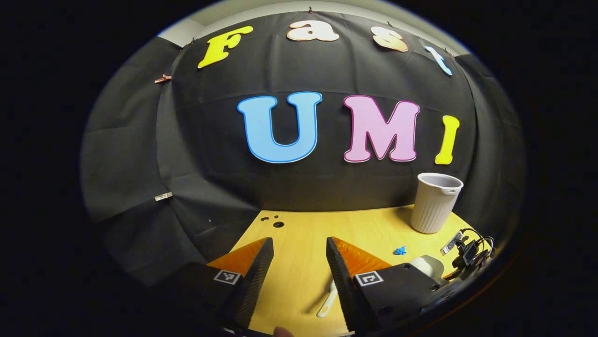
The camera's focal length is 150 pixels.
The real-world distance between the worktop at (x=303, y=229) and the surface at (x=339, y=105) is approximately 0.560m.
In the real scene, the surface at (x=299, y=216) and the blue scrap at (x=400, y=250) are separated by 0.476m, point to point.
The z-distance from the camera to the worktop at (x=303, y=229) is 0.590m.
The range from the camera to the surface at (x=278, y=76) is 0.421m.
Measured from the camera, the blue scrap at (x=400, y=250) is 0.362m away.
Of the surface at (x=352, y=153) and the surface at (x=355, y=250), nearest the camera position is the surface at (x=355, y=250).
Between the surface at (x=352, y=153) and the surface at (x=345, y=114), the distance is 0.157m.
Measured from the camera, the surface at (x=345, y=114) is 0.453m away.
